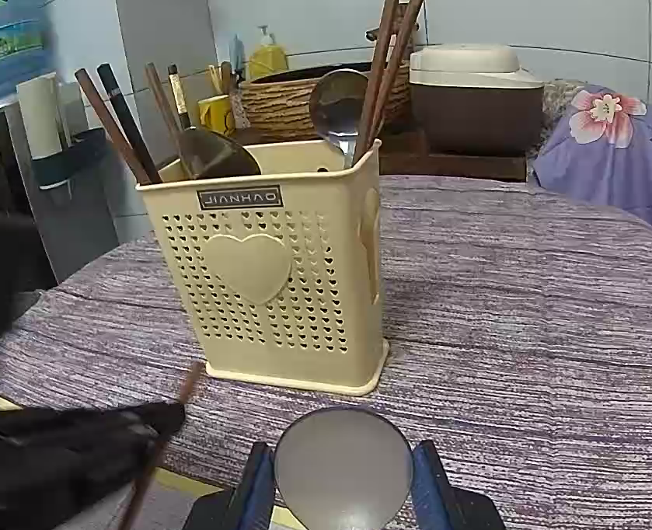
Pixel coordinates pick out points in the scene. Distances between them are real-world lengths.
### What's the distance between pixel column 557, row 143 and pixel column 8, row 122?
Close to 40.8 inches.

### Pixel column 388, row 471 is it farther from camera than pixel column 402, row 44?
no

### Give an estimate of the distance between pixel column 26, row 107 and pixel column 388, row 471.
Approximately 38.8 inches.

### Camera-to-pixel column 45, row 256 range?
36.6 inches or so.

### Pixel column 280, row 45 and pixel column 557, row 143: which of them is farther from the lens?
Looks like pixel column 280, row 45.

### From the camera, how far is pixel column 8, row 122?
Estimated at 31.0 inches.

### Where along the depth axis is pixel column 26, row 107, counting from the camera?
The camera is 30.9 inches from pixel column 26, row 107.

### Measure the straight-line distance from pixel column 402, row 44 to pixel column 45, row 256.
About 37.4 inches, straight-line.

